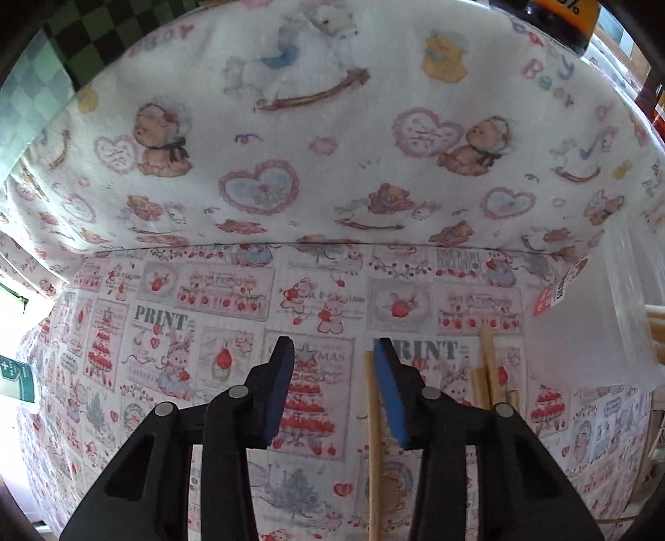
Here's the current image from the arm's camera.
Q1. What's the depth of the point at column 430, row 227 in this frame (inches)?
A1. 6in

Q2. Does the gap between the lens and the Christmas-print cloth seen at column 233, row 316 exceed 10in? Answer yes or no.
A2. No

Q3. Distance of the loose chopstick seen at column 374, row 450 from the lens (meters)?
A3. 0.12m

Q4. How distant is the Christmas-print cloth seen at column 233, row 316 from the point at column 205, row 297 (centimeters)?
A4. 3cm

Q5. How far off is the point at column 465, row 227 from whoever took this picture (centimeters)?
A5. 14cm

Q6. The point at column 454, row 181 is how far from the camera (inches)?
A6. 4in

